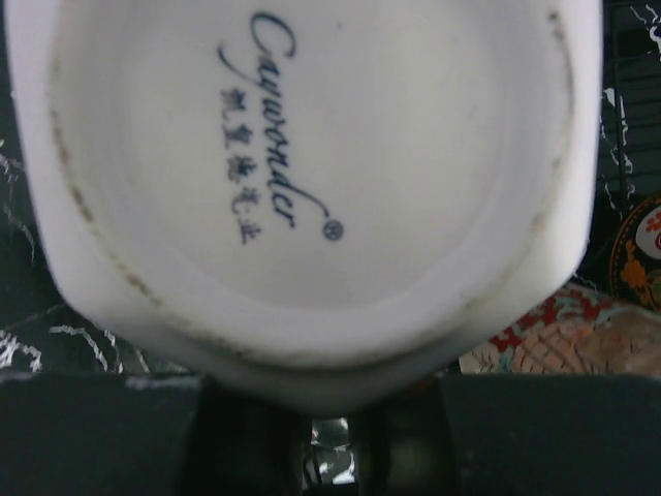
**Give the pixel coordinates of a cream cup.**
(310,177)

**Is the spot at (181,309) at less than 3 centimetres from the camera?**
no

